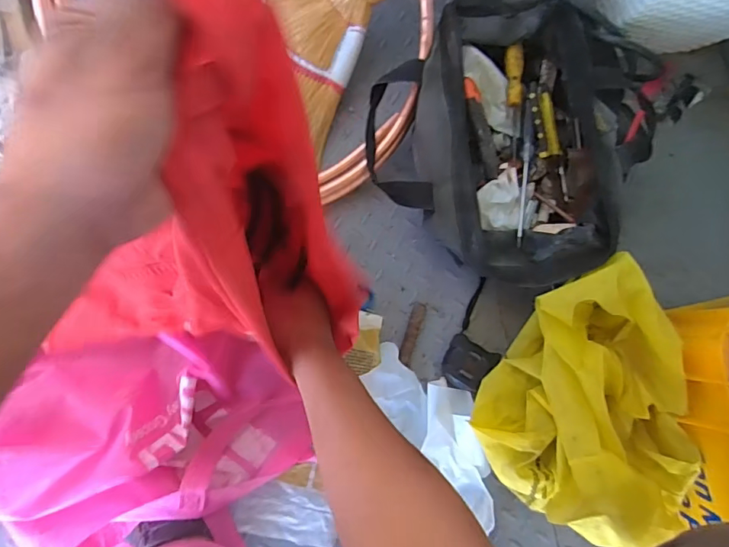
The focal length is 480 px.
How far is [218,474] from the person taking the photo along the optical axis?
0.56m

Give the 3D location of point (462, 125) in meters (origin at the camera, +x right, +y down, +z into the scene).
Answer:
(0.122, -0.183, 0.595)

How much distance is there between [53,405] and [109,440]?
0.228ft

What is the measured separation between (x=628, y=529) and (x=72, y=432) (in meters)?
0.61

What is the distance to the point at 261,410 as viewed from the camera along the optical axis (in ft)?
1.98

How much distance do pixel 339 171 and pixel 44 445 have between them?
0.46m

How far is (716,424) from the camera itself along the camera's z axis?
49.4 cm

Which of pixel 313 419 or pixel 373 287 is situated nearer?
pixel 313 419

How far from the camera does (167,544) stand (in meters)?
0.53

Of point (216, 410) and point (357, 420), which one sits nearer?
point (357, 420)

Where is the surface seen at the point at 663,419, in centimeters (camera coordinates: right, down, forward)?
(35.7, 17.5, 56.2)

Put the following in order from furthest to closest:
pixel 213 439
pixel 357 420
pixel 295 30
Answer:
pixel 295 30 > pixel 213 439 > pixel 357 420

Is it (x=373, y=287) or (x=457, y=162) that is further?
(x=373, y=287)

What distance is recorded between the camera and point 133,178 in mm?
211

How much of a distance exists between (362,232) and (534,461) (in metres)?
0.38

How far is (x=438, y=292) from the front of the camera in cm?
68.9

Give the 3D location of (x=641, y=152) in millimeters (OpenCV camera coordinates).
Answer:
(366, -160, 628)

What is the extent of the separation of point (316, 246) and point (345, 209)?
0.891 ft

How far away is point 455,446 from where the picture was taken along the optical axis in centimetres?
62.7

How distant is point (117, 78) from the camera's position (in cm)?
18.7

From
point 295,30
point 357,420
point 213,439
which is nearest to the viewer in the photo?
point 357,420

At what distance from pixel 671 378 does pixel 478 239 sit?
26.4 centimetres

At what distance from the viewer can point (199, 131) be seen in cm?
23.2
